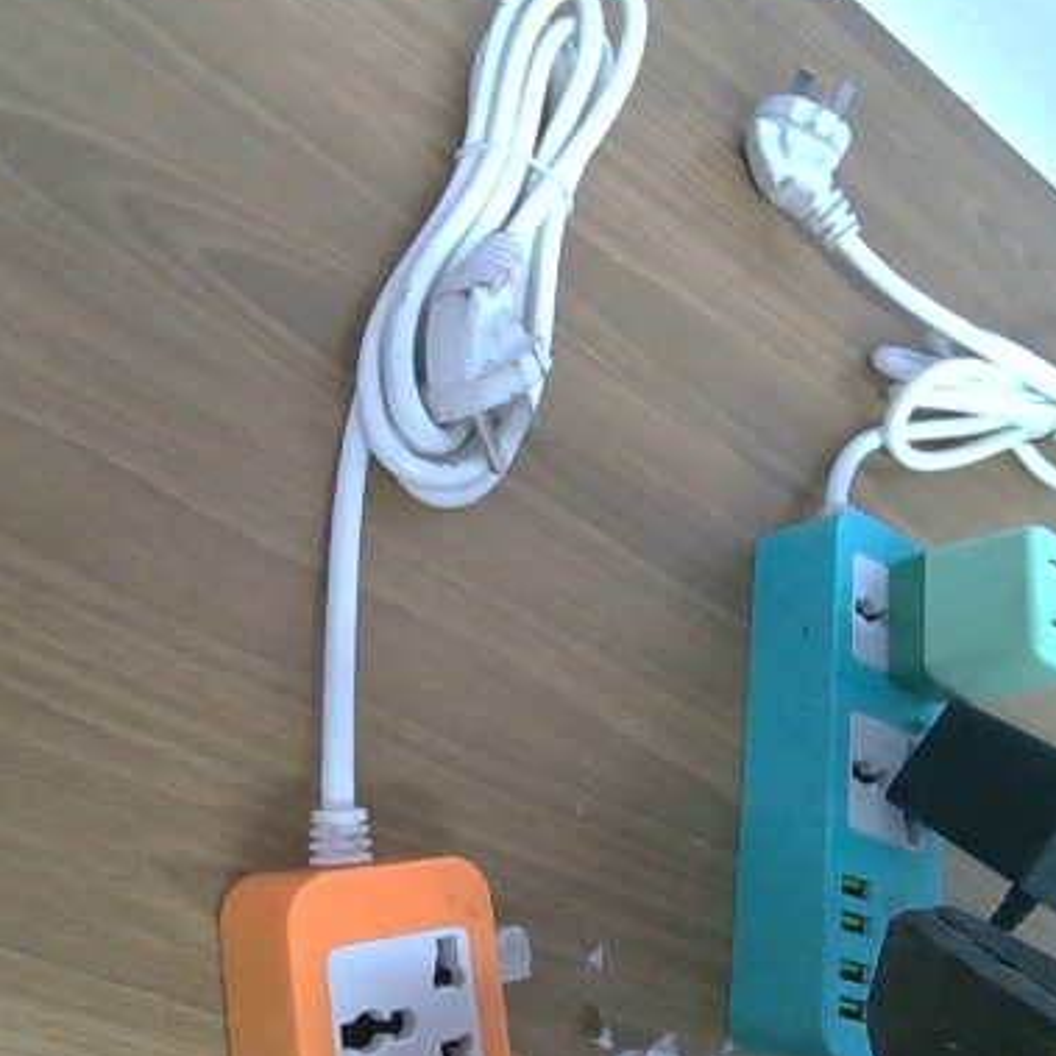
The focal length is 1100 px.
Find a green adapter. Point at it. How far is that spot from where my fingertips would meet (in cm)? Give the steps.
Where the fingertips would meet: at (380, 986), depth ≈ 9.5 cm
Green adapter: at (987, 611), depth ≈ 29.5 cm
Ahead = object depth - fingertip depth = 29.5 - 9.5 = 20.0 cm
Right of the fingertips ≈ 16.7 cm
Down from the fingertips ≈ -2.9 cm
Distance = √(ahead² + right² + down²) = √(20.0² + 16.7² + (-2.9)²) = 26.2 cm
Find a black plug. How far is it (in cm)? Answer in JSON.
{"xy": [1012, 798], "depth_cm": 27.0}
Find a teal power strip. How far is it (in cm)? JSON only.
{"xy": [814, 834], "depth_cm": 29.3}
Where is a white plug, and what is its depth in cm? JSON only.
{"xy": [795, 137], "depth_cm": 37.5}
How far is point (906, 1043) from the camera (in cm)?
8.8
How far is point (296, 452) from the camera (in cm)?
26.9
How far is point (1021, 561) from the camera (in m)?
0.292
